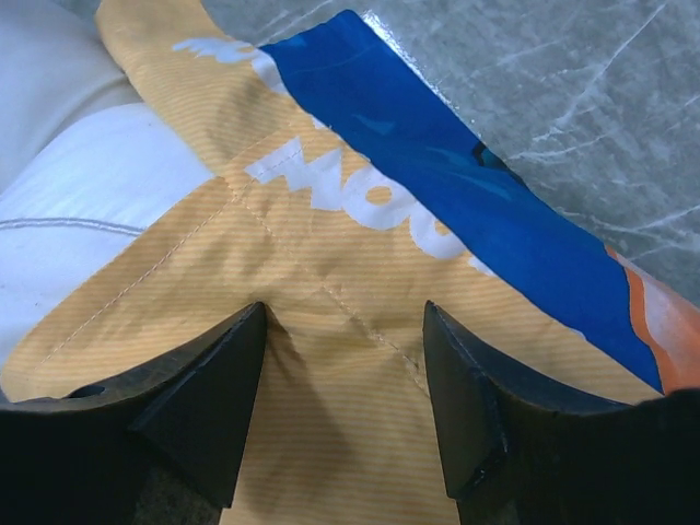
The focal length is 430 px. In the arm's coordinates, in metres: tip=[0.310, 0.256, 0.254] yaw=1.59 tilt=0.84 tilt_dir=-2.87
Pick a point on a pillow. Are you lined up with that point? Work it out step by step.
Pillow: pixel (77, 197)
Going straight down, the gripper lands at: (343, 313)
Error right in the picture: about -0.092 m
Error up in the picture: about 0.040 m
Picture right, in the arm's axes = (cos(yaw), sin(yaw)) = (cos(1.59), sin(1.59)) = (-0.019, 1.000)
Picture up, in the arm's axes = (-sin(yaw), cos(yaw)) = (-1.000, -0.019)
Move = error right * picture right + error up * picture up = -0.092 * (-0.019, 1.000) + 0.040 * (-1.000, -0.019) = (-0.038, -0.093) m
New position = tip + move = (0.310, 0.256) + (-0.038, -0.093) = (0.272, 0.163) m
Distance to move = sqrt((-0.038)^2 + (-0.093)^2) = 0.100 m
Lined up (within 0.02 m)? 0.100 >= 0.02, so no
